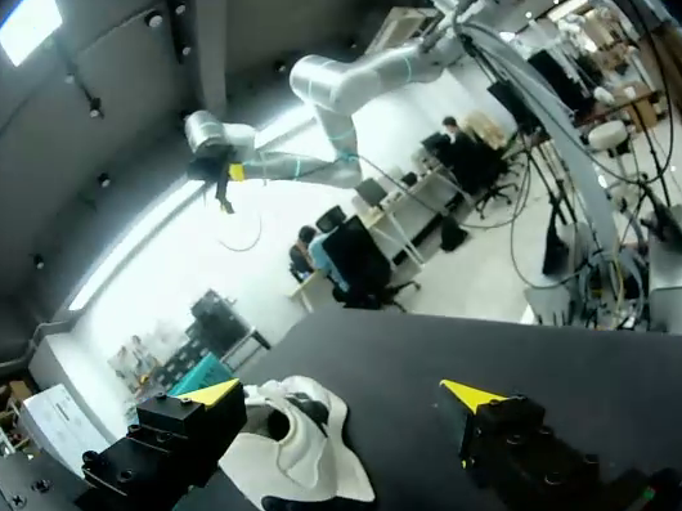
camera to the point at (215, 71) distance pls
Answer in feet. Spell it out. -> seven feet
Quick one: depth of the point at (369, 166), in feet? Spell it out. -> thirteen feet
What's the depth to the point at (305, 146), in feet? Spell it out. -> twelve feet
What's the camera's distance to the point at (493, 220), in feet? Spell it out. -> nine feet
